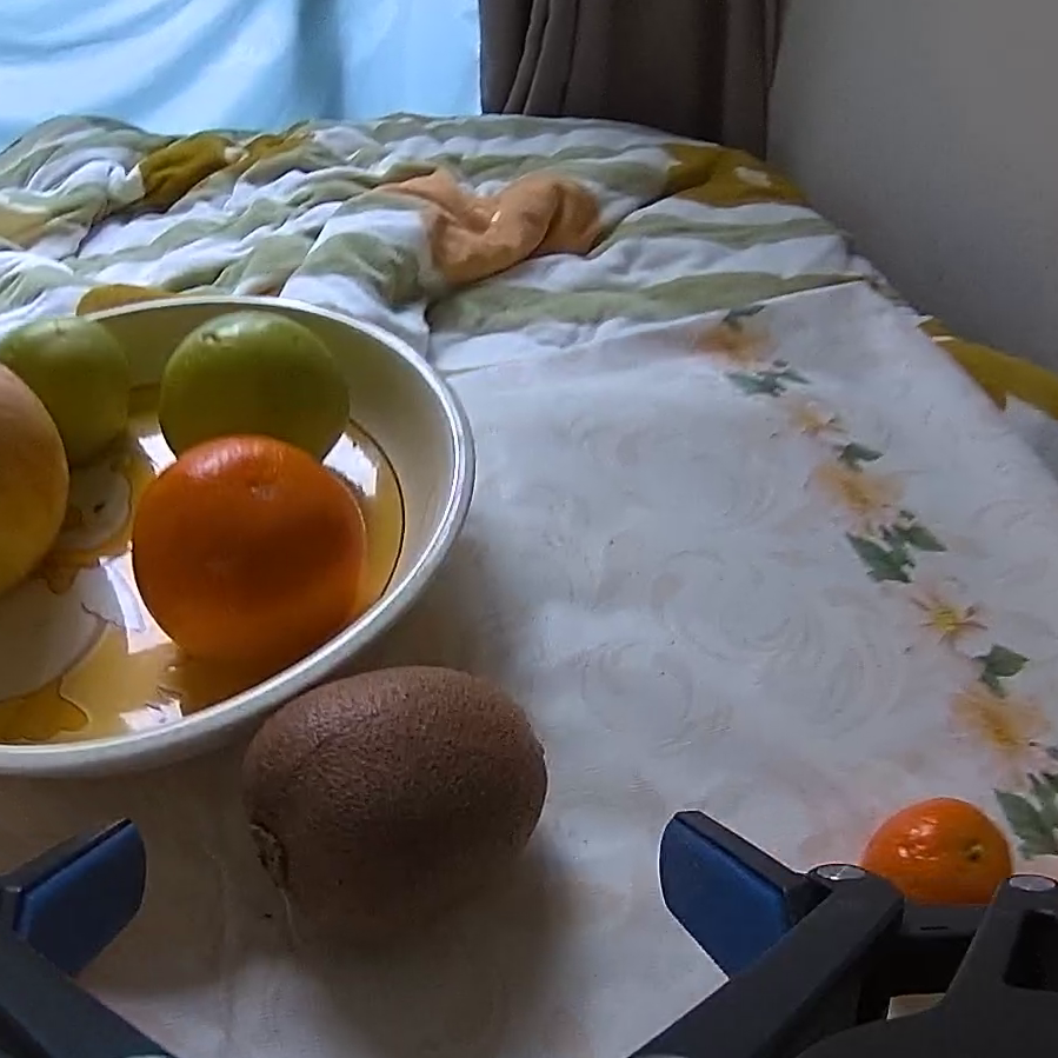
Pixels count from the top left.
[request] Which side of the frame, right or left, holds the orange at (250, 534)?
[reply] left
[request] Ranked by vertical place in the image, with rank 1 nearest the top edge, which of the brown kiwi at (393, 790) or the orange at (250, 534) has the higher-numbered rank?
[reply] the brown kiwi
